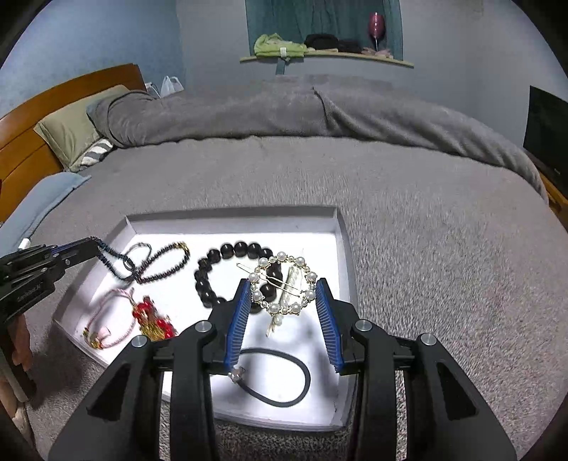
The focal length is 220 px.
**Question:** From where this photo was taken, how far away is the surface at [189, 85] in centimetres? Leave out the unit.
**Answer:** 178.7

**Question:** How far does the camera sit from the surface at [361, 74] in centimetres? Leave out the unit.
**Answer:** 151.3

**Question:** Range to the surface at [185, 114] in centimetres? Leave out the unit.
**Answer:** 60.3

**Question:** How far into the scene is the surface at [182, 276], counting from the camera in centimetres? Leave out the unit.
**Answer:** 21.0

**Question:** Depth of the surface at [280, 139] from the viewer in centimetres? Leave out the unit.
**Answer:** 50.0

**Question:** Need depth of the surface at [321, 97] from the camera. Report lengths in centimetres. Leave out the unit.
**Answer:** 47.4

**Question:** How far apart, point to point, are the surface at [185, 114] and the surface at [280, 139] in centimetres? Leave out the unit.
**Answer:** 37.7

